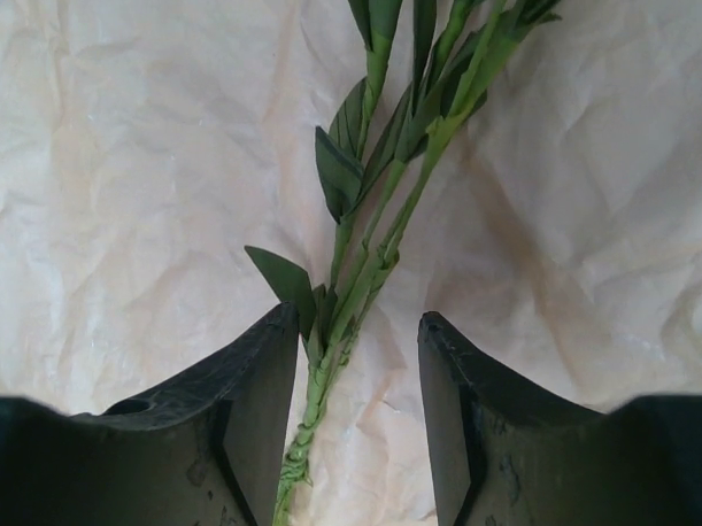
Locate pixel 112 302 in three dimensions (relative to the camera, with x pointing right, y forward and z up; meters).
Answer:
(-0.099, 0.209, -0.016)

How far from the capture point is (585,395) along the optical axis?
0.137 m

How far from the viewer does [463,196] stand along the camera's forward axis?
13.2 cm

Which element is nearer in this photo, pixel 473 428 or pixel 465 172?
pixel 473 428

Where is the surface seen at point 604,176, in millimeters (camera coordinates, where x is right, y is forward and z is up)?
(57, 110, 20)

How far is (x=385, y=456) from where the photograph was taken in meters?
0.182

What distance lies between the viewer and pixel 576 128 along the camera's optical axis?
4.36 inches

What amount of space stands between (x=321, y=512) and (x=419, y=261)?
0.417 ft

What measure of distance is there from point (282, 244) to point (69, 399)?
0.509ft

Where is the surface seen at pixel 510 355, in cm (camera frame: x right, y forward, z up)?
(4.7, 14.6, -2.7)

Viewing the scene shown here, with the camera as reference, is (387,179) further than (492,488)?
Yes

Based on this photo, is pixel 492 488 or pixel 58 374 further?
pixel 58 374

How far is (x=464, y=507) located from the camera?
0.250 feet

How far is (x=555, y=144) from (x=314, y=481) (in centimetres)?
15.9

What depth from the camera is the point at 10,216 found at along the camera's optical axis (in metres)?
0.206

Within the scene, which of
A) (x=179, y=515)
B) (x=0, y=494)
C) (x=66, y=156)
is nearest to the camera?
(x=0, y=494)

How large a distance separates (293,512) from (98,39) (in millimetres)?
197

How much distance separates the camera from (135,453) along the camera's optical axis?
0.048 meters

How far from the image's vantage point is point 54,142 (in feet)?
0.611

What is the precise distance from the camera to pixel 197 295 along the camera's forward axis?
190 mm

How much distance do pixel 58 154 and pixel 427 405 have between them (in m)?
0.164

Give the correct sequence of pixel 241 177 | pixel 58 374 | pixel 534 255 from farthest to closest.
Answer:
pixel 58 374, pixel 241 177, pixel 534 255

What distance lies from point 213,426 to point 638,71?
105mm
